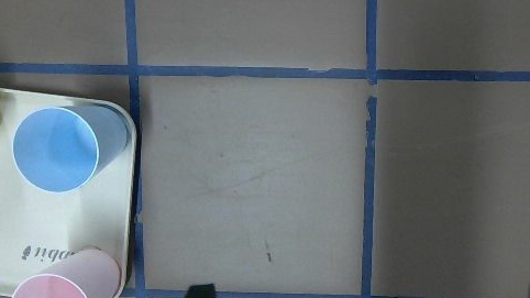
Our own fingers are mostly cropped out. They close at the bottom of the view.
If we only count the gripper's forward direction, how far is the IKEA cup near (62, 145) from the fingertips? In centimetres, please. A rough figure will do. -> 33 centimetres
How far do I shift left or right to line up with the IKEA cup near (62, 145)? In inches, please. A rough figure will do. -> left 11 inches
